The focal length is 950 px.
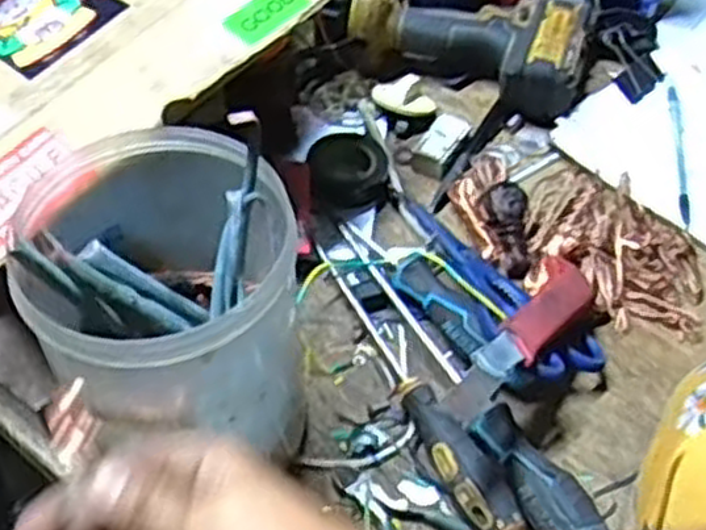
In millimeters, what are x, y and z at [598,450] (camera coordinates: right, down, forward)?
(146, 110, 568)

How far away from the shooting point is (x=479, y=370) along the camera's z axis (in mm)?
518

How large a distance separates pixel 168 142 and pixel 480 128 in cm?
31.7

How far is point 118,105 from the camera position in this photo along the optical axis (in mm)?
529

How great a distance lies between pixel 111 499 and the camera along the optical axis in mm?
343

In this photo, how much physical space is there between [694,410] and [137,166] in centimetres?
30.8

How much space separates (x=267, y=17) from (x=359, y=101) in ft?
0.620

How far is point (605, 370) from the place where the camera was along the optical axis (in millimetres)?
603

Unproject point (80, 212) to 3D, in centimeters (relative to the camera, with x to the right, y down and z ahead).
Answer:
(-14.7, -2.9, 50.9)

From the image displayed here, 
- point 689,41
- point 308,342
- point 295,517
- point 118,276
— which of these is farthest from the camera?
point 689,41

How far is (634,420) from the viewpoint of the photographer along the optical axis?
0.580 metres

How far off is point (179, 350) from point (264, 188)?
9.8 cm

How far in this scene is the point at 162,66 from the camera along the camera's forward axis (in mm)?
539

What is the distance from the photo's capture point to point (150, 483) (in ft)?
1.145

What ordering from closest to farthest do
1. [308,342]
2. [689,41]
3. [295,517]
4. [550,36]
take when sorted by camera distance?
[295,517] → [308,342] → [550,36] → [689,41]

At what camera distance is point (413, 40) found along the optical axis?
2.478 ft

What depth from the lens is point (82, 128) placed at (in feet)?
1.724

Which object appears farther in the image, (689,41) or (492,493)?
(689,41)

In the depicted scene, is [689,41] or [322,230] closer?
[322,230]

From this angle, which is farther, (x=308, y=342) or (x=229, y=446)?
(x=308, y=342)

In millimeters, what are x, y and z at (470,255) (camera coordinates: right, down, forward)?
(78, -6, 634)

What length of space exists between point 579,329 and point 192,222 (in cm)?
25.1

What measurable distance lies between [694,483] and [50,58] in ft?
1.405
